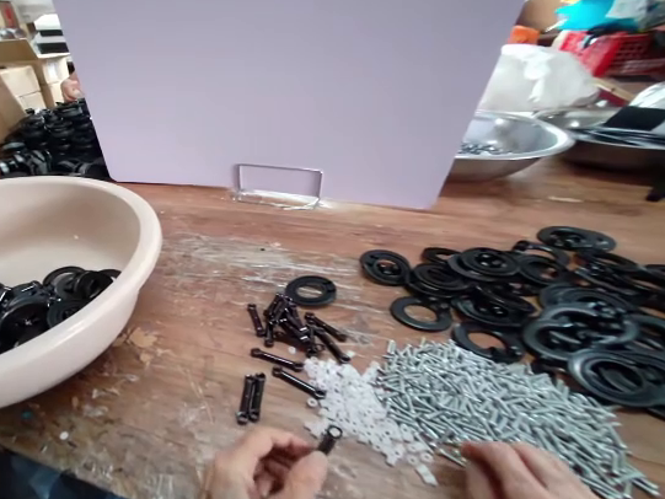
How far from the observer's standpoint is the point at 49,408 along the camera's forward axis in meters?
0.312

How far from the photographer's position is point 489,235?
0.681 m

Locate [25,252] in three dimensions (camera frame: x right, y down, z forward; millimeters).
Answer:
(-436, 13, 455)

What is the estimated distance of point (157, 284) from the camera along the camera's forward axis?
47.3cm

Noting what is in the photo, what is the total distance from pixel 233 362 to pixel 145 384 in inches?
3.63

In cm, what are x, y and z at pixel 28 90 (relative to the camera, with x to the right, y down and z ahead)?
(-125.7, -91.7, 126.7)

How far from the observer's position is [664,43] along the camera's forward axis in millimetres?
1467

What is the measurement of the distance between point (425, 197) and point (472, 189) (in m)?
0.156

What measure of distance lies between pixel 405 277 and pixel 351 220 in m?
0.174

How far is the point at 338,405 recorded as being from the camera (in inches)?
15.03

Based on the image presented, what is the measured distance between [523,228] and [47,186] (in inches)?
27.22

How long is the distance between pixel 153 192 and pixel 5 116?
0.511 m

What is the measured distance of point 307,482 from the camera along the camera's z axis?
260mm

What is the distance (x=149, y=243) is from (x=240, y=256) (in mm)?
216

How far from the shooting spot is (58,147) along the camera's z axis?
0.733 meters

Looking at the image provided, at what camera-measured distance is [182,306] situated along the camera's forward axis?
0.446 meters

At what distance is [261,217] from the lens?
63.8 cm

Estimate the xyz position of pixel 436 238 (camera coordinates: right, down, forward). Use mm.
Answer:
(136, -23, 651)
